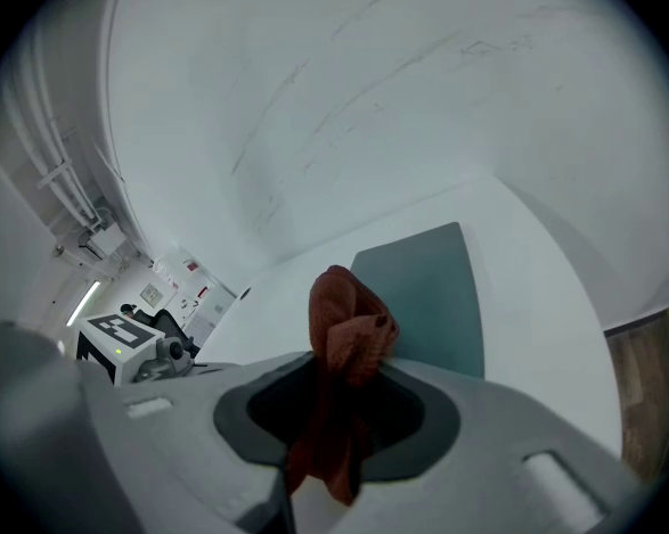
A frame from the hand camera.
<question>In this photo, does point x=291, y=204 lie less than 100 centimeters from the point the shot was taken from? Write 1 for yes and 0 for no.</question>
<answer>1</answer>
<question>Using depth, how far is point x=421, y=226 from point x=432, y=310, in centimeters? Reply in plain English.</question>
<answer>The Euclidean distance from point x=421, y=226 to point x=432, y=310 measures 16.0 centimeters.</answer>
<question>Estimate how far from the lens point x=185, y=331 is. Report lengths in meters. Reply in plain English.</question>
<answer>Point x=185, y=331 lies at roughly 1.103 meters from the camera.</answer>
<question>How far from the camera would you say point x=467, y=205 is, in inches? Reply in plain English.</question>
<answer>The camera sees point x=467, y=205 at a depth of 7.8 inches.</answer>
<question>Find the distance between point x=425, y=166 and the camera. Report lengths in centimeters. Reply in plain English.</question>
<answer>Seen from the camera, point x=425, y=166 lies at a depth of 24.9 centimeters.</answer>
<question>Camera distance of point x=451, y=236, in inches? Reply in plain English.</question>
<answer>Point x=451, y=236 lies at roughly 6.4 inches from the camera.</answer>
